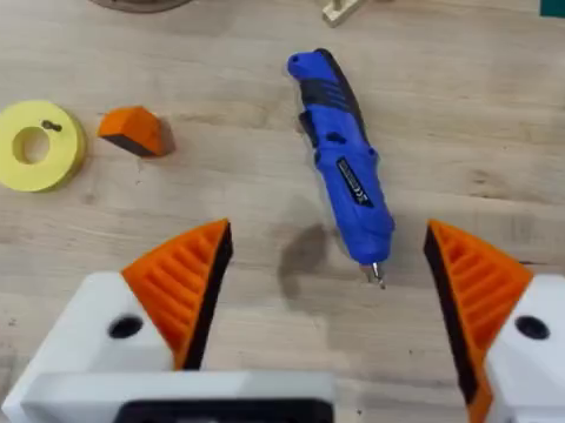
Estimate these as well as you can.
Query: Tell me the distance from the camera to the point at x=547, y=109. [mm]
Result: 397 millimetres
Query: Please report the distance between the lens and the point at x=360, y=308. [mm]
Result: 399 millimetres
Query: Depth reading at the point at x=497, y=168? [mm]
Result: 397 millimetres
